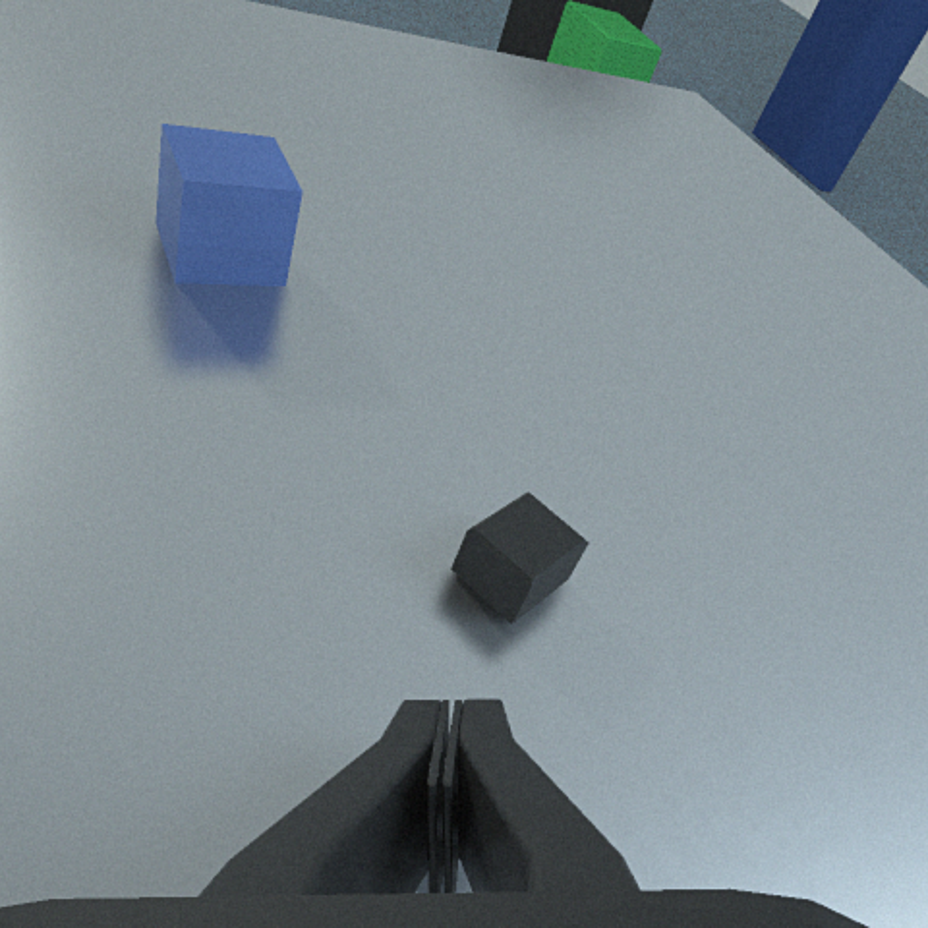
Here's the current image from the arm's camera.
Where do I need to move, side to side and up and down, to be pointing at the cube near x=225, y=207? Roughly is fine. left 0.07m, up 0.12m
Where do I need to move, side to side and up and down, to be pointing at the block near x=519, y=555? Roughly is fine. right 0.01m, up 0.03m
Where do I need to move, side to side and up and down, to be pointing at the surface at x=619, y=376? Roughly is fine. right 0.05m, up 0.07m
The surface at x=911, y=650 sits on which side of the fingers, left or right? right
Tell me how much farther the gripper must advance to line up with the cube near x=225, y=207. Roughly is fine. 0.11m
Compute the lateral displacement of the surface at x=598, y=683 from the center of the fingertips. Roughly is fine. right 0.03m
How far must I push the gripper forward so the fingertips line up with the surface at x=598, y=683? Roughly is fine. 0.04m
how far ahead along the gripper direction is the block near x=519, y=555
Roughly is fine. 0.04m
